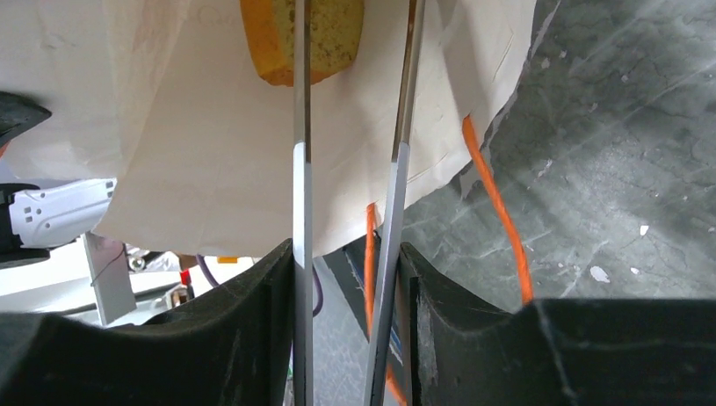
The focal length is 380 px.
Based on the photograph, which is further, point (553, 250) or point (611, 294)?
point (553, 250)

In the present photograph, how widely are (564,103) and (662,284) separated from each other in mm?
82

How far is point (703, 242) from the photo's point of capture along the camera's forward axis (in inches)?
5.07

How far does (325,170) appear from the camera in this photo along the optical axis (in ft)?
0.706

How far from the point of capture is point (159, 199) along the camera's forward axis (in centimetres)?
19.9

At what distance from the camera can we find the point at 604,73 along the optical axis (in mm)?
148

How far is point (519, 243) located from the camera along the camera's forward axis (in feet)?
0.637

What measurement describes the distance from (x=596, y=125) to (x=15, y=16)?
227mm

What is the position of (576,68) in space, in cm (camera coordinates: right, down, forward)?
(9.2, -5.7, 15.7)

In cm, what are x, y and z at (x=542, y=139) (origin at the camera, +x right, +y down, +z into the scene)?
(8.7, -3.0, 17.8)

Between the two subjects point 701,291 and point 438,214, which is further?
point 438,214

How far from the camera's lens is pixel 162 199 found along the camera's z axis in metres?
0.200

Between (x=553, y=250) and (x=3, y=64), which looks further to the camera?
(x=553, y=250)

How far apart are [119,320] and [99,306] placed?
0.304 ft

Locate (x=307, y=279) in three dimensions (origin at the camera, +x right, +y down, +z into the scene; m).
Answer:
(-0.016, 0.025, 0.125)

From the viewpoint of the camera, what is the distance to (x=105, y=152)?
18.7 cm

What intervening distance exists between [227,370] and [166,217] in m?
0.159

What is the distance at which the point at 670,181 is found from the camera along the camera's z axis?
0.134 meters

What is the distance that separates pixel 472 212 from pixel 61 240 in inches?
18.02

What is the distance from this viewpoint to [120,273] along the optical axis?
3.176ft

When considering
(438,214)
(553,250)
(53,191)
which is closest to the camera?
(553,250)

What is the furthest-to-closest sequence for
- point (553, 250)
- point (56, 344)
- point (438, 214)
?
1. point (438, 214)
2. point (553, 250)
3. point (56, 344)

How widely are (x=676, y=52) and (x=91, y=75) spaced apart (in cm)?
22.2
